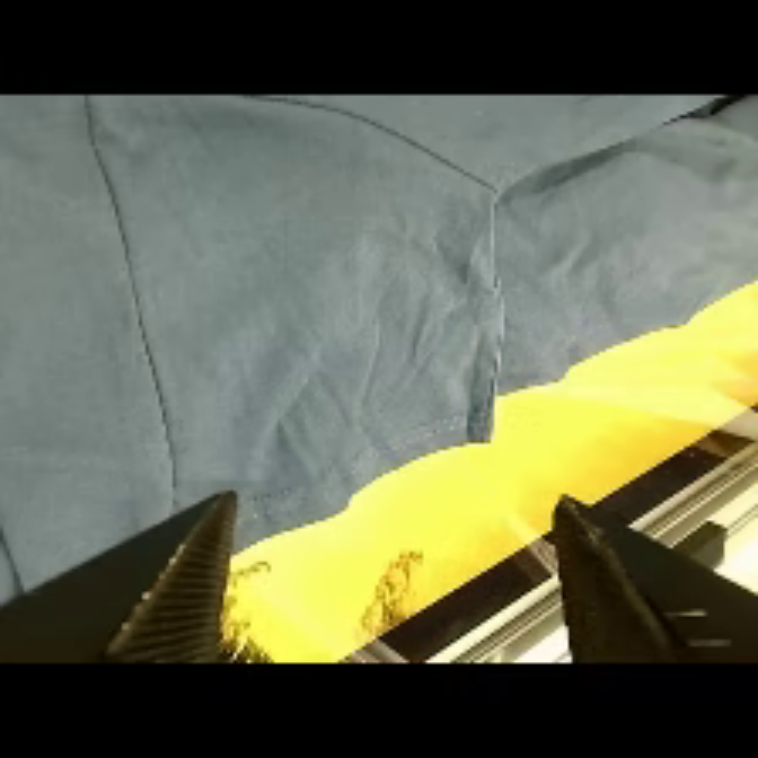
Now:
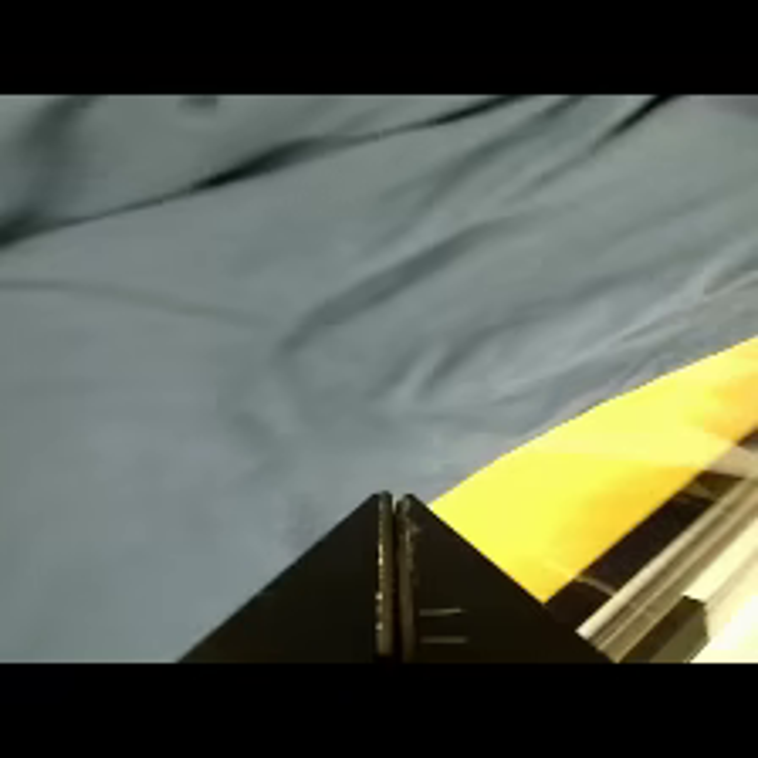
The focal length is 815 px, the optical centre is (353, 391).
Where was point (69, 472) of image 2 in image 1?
[350, 276]
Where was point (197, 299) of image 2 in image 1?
[457, 156]
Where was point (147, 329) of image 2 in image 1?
[420, 173]
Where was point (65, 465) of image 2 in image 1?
[349, 270]
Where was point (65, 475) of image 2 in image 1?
[348, 278]
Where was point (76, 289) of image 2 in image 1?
[383, 128]
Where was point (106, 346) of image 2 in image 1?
[392, 180]
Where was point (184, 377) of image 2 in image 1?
[436, 219]
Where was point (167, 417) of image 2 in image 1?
[419, 249]
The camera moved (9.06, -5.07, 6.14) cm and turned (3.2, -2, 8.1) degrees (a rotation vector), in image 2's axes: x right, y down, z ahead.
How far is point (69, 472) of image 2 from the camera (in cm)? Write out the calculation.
In image 1: (350, 276)
Lens distortion: small
With the camera's turn undone = (350, 276) rotated by (-3.2, 2, -8.1) degrees = (365, 322)
Disparity in x = 365 - 69 = 296 px
Pixels from centre = 365 - 353 = 12 px
Depth = (focal length · move right - pixels from centre · move ahead) / disparity = (815 · 9.06 - 12 · 6.14) / 296 = (7383.9 - 73.68) / 296 = 7310.22 / 296 = 24.7 cm
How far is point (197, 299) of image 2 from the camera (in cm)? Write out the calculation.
In image 1: (457, 156)
Lens distortion: small
With the camera's turn undone = (457, 156) rotated by (-3.2, 2, -8.1) degrees = (454, 189)
Disparity in x = 454 - 197 = 257 px
Pixels from centre = 454 - 353 = 101 px
Depth = (focal length · move right - pixels from centre · move ahead) / disparity = (815 · 9.06 - 101 · 6.14) / 257 = (7383.9 - 620.14) / 257 = 6763.76 / 257 = 26.3 cm
